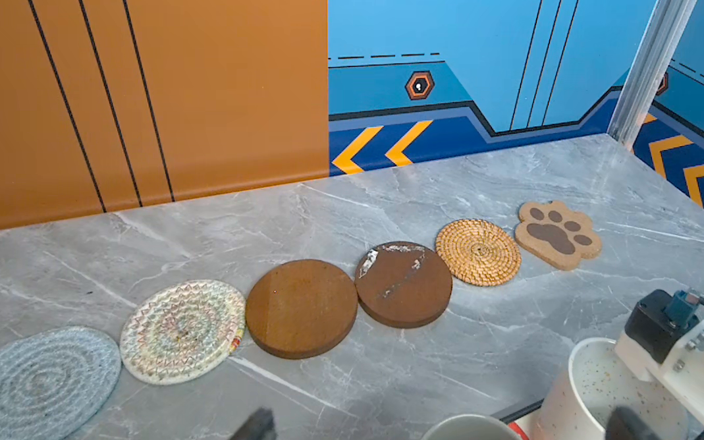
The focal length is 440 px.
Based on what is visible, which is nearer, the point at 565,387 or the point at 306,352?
the point at 565,387

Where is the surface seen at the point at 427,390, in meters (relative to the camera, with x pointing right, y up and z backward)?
(0.072, -0.147, -0.417)

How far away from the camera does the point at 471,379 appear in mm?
423

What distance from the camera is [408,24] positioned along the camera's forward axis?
0.571 metres

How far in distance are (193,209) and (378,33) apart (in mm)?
309

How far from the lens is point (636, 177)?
0.669 m

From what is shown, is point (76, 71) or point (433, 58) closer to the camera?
point (76, 71)

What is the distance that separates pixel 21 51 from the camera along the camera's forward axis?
0.489m

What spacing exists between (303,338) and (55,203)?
350 millimetres

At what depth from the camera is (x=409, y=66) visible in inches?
23.95

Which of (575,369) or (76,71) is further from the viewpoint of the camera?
(76,71)

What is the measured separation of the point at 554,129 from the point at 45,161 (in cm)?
74.0

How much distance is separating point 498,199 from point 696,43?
17.65 inches

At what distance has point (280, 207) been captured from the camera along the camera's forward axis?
0.600m

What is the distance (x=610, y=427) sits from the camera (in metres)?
0.087

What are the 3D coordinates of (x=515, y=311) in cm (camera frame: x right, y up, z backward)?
(18.3, -9.6, -47.7)

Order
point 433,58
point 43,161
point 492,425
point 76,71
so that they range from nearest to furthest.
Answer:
point 492,425 → point 76,71 → point 43,161 → point 433,58

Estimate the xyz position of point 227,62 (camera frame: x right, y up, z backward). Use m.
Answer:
(-0.139, 0.173, -0.544)

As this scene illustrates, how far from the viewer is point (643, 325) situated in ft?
0.848

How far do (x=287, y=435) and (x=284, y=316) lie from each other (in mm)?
104

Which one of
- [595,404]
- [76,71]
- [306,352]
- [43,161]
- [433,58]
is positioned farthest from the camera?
[433,58]

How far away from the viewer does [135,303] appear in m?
0.495

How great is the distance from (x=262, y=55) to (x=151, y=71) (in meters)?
0.116
